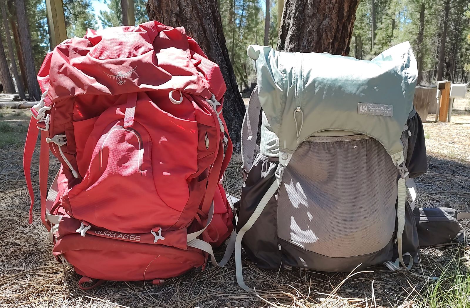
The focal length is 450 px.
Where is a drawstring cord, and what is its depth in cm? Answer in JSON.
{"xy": [296, 123], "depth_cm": 121.3}
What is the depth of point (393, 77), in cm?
120.2
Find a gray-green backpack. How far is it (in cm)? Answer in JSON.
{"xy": [331, 162], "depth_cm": 124.6}
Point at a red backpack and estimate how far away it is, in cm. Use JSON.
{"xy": [132, 153], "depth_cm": 118.2}
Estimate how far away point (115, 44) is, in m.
1.267
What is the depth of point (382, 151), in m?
1.262
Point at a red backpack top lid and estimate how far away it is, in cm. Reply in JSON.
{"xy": [129, 64], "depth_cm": 120.9}
